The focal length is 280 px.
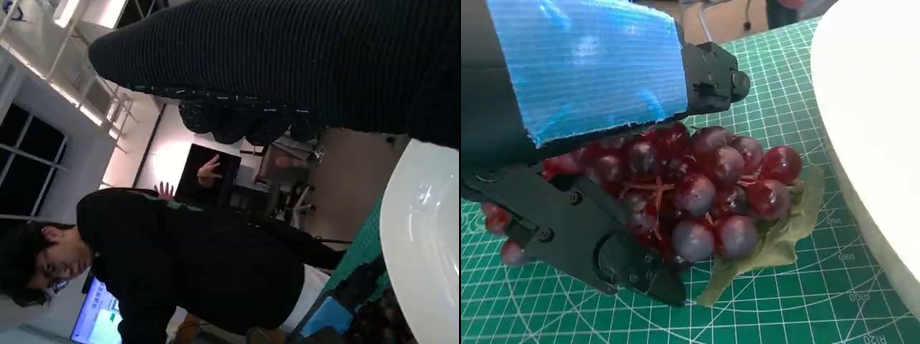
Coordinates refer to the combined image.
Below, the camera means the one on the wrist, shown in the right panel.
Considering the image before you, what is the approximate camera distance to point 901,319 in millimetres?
132

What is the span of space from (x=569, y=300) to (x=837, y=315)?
0.522ft

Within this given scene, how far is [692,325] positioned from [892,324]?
3.85 inches

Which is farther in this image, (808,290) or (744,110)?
(744,110)

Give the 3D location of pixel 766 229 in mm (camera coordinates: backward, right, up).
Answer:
(-155, 42, -31)

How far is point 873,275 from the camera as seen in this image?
0.481ft

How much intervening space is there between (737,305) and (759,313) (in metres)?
0.012

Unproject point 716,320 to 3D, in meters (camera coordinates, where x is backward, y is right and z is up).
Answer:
(-0.153, 0.014, -0.080)

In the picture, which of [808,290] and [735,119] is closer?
[808,290]

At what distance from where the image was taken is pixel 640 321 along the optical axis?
16.3 cm

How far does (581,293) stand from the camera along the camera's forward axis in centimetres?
18.3

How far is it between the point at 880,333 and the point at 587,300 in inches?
6.40

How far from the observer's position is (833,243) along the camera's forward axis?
163 millimetres

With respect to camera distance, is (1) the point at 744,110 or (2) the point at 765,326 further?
(1) the point at 744,110

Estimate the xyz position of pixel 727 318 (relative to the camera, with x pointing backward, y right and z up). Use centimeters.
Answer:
(-15.2, 2.1, -7.9)

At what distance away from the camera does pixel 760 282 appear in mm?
160

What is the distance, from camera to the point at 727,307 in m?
0.156

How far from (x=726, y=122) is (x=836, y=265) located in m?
0.145

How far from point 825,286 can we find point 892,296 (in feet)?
0.099

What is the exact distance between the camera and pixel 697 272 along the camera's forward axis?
172 millimetres

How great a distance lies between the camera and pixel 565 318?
175 mm
